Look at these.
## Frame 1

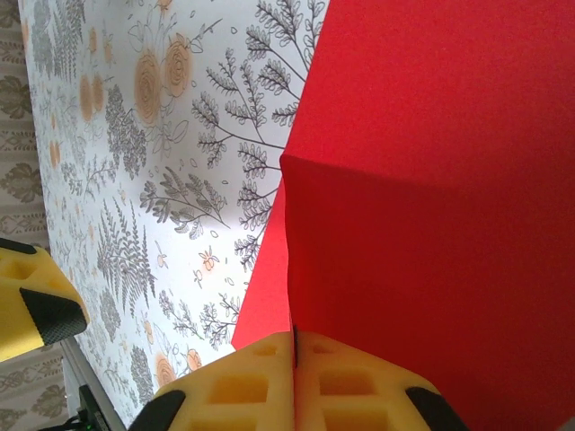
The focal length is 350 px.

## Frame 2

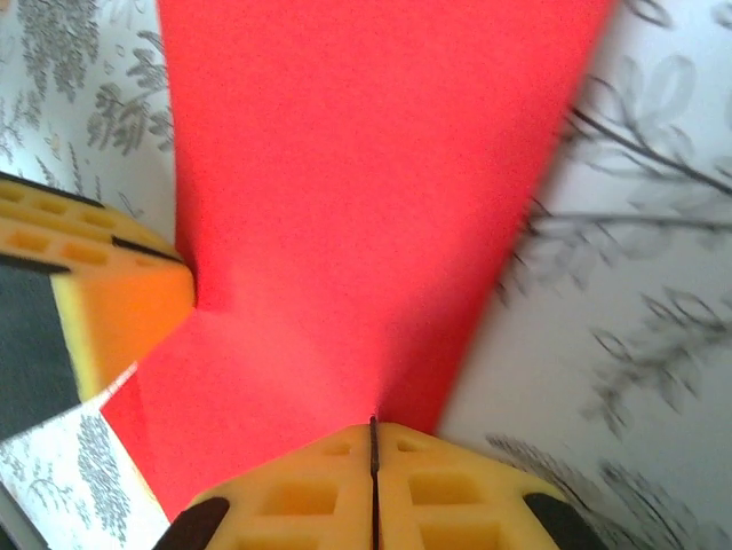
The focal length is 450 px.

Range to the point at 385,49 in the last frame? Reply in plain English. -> 8.0cm or so.
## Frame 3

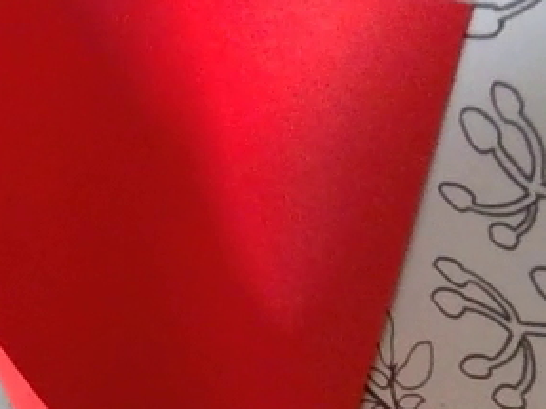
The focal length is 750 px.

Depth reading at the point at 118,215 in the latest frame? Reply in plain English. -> Somewhere near 10.4cm.
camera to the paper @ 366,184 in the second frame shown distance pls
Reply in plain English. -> 8.7cm, roughly.
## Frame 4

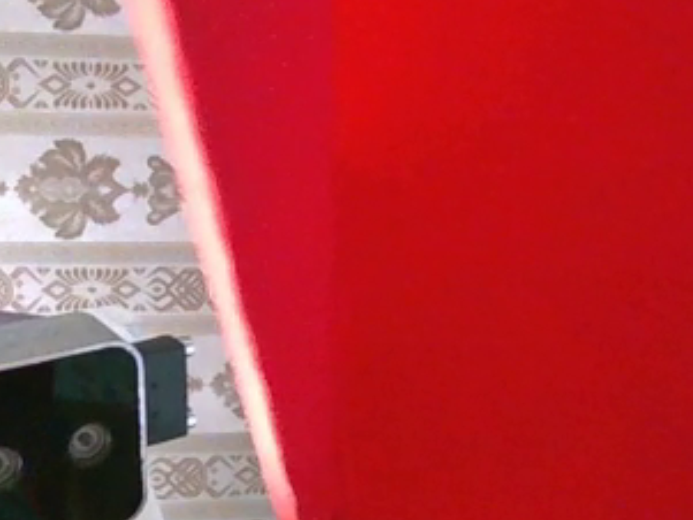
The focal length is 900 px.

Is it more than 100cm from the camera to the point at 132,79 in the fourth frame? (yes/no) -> no
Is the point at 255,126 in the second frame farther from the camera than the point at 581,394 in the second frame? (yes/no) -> yes
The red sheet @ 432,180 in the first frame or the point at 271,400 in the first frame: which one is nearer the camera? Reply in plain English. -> That would be the point at 271,400 in the first frame.
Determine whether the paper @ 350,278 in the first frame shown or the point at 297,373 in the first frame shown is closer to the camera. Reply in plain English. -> Looks like the point at 297,373 in the first frame shown.
